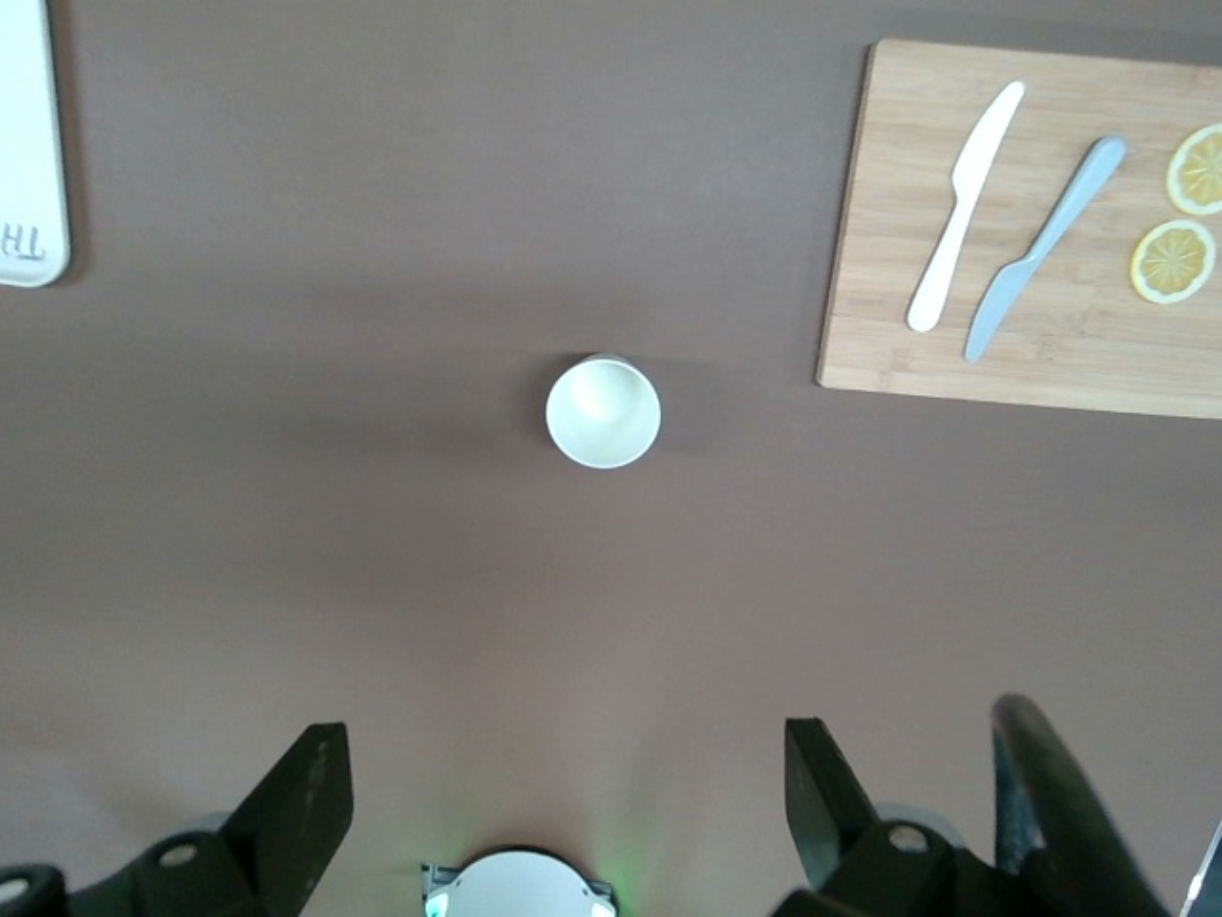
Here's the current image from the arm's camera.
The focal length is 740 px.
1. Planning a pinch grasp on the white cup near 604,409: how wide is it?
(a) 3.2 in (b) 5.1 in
a
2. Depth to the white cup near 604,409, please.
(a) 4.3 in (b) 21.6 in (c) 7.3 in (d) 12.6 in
b
